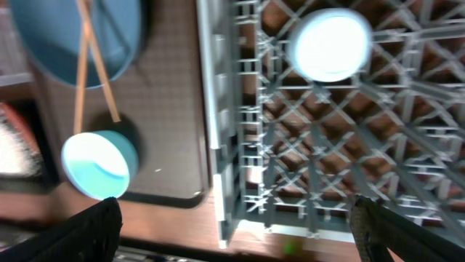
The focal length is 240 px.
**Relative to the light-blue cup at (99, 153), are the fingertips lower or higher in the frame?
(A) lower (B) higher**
A

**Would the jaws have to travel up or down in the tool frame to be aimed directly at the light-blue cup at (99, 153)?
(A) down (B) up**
A

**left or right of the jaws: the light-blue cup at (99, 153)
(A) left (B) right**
A

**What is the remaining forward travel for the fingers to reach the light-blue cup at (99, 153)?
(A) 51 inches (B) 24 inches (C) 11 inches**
C

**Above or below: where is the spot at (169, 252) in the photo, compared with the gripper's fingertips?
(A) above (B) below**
B

